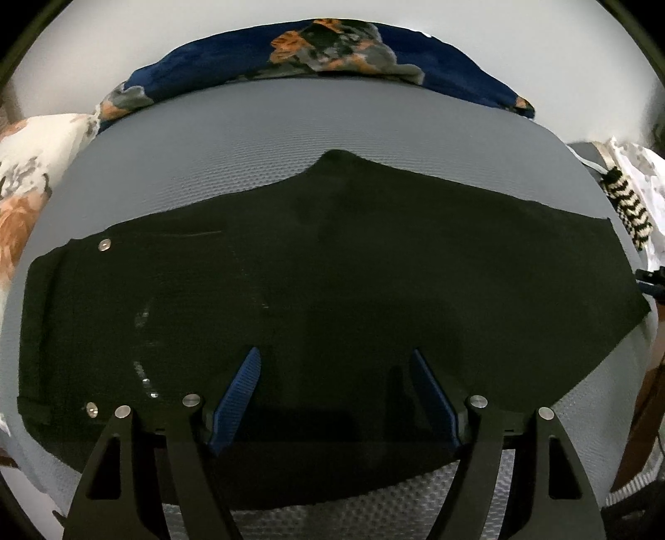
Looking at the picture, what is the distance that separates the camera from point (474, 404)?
69 mm

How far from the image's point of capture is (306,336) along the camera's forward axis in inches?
5.67

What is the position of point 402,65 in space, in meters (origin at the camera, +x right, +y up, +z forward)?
(0.126, 0.395, 0.334)

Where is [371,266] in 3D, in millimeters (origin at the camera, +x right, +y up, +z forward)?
(25, 10, 169)

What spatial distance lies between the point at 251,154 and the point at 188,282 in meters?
0.151

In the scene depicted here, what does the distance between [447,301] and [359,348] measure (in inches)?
2.73

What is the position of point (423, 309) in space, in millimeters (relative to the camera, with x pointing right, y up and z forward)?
(57, -18, 158)

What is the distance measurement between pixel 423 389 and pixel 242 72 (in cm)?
52.3

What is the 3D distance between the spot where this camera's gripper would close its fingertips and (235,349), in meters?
0.056

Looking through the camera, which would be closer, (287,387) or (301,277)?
(287,387)

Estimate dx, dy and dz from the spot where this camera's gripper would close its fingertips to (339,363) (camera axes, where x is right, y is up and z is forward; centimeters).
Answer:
(0.3, -1.1, 0.8)

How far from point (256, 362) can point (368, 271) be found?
0.093m

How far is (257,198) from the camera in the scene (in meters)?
0.186

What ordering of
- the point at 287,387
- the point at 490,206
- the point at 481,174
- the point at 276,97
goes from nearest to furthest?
the point at 287,387 → the point at 490,206 → the point at 481,174 → the point at 276,97

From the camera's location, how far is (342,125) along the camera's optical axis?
0.871 ft

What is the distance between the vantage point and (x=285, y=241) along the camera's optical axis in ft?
0.564

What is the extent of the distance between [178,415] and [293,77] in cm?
51.2

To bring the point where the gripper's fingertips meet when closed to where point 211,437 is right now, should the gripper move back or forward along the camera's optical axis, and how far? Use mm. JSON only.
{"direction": "back", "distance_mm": 72}

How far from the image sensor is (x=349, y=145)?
244mm

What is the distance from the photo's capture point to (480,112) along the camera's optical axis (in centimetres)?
36.7

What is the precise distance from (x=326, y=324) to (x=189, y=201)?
0.532 ft

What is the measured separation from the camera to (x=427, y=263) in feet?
0.574

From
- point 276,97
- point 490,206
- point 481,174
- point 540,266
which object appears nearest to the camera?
point 540,266

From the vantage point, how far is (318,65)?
33.7 centimetres

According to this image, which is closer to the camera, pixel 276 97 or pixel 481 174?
pixel 481 174

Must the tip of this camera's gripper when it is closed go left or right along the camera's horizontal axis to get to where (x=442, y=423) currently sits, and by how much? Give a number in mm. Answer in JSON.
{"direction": "right", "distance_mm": 37}
